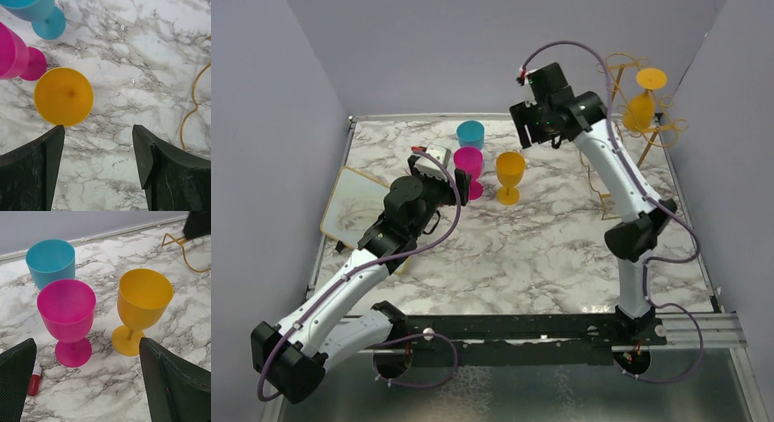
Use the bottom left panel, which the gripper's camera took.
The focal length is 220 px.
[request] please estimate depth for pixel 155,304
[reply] 0.379 m.
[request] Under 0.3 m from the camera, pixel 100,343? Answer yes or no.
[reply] No.
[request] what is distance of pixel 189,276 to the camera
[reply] 0.587 m.
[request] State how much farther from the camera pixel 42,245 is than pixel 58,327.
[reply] 0.084 m.
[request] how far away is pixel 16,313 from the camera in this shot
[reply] 0.486 m.
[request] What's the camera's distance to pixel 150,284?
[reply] 0.371 m.
